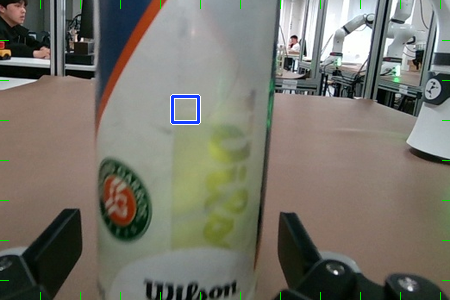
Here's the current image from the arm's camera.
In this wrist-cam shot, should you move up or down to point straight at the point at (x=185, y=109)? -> up
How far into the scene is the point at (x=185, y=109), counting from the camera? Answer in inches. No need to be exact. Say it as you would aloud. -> four inches
